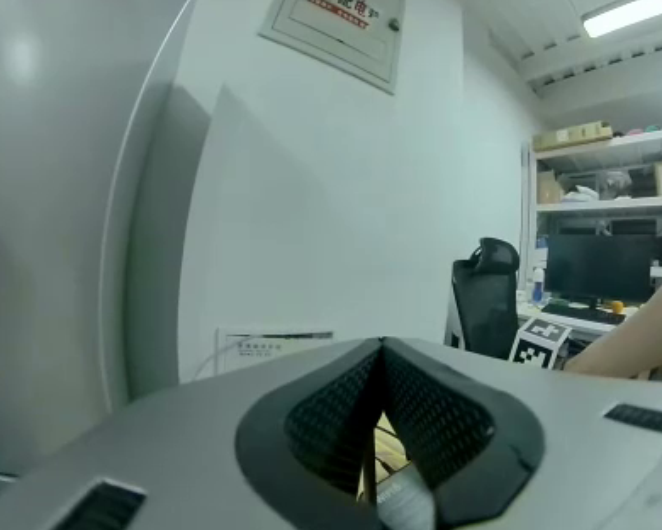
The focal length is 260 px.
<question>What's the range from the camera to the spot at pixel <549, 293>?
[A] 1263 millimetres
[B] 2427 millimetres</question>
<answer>A</answer>
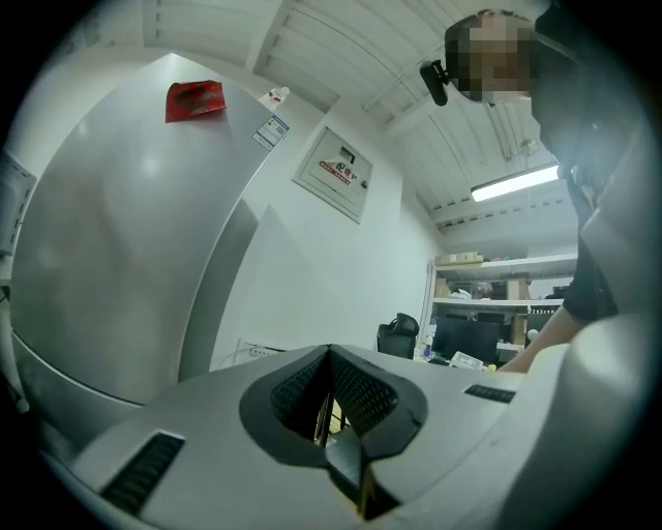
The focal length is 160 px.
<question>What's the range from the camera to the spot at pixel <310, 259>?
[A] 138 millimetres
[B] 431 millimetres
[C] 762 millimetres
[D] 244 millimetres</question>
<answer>C</answer>
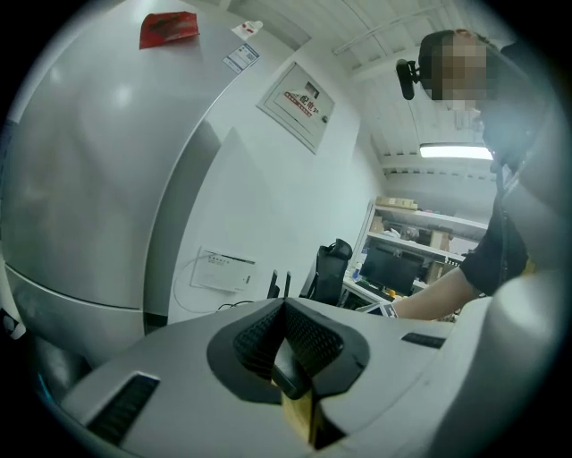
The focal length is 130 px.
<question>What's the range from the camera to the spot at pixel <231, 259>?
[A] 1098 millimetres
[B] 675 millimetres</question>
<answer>B</answer>
